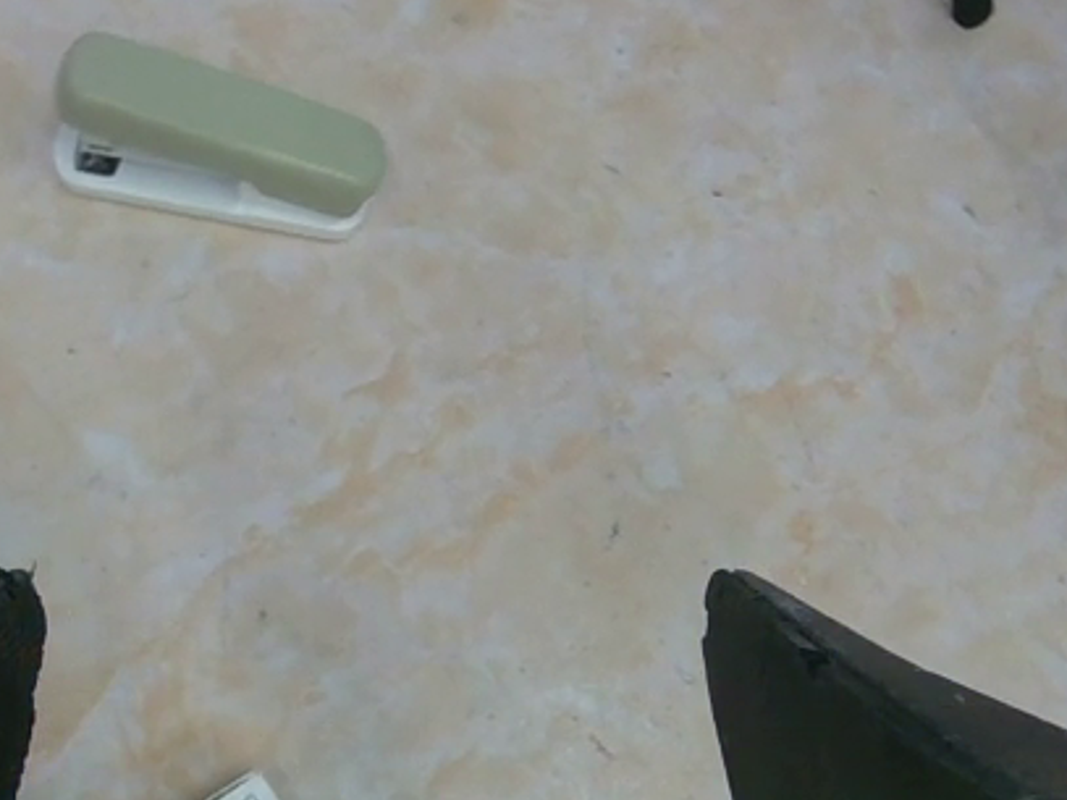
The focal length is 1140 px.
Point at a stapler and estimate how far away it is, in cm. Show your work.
Location: (190, 140)
Endpoints: (58, 103), (373, 193)
Size in the image = sqrt((373 - 58)^2 + (193 - 103)^2) = 328 px
Real size ≈ 10.1 cm
Distance = focal length * real size / size in the image = 1140 * 10.1 / 328 = 35.1 cm
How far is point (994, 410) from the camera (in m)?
0.43
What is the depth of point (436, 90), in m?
0.43
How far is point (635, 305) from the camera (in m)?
0.41
